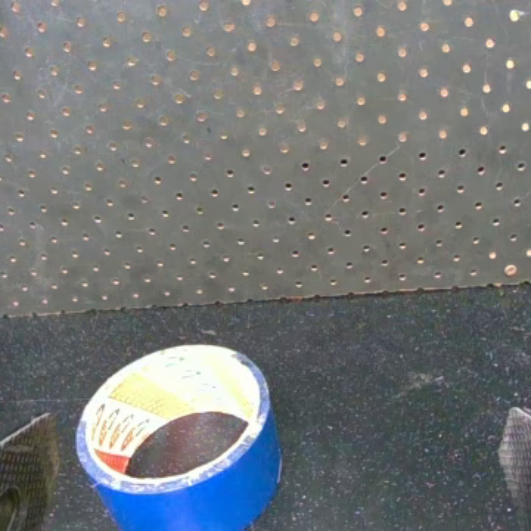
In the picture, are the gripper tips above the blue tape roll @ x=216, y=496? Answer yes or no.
yes
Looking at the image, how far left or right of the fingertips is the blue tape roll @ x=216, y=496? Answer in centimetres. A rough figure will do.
left 3
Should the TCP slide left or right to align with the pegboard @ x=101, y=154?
left
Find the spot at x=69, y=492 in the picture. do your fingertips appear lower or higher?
higher
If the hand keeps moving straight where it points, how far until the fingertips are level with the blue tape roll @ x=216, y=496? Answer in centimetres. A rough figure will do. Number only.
6
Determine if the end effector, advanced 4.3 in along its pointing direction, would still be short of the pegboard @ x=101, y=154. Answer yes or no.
yes
